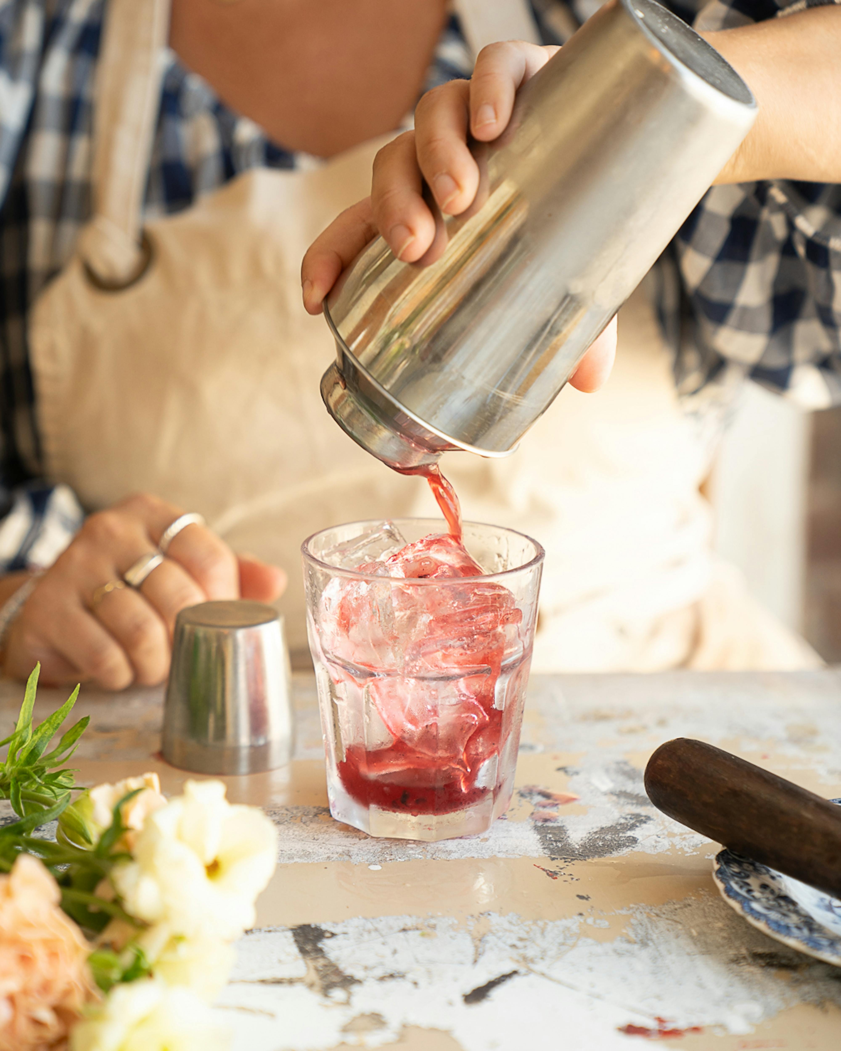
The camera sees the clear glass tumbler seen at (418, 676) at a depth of 0.469 meters.
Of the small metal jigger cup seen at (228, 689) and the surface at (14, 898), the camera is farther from the small metal jigger cup seen at (228, 689).
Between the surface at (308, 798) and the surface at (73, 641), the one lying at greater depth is the surface at (73, 641).
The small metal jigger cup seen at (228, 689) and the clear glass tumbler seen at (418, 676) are 0.089 meters apart.
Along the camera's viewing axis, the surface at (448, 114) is 0.439 meters out.
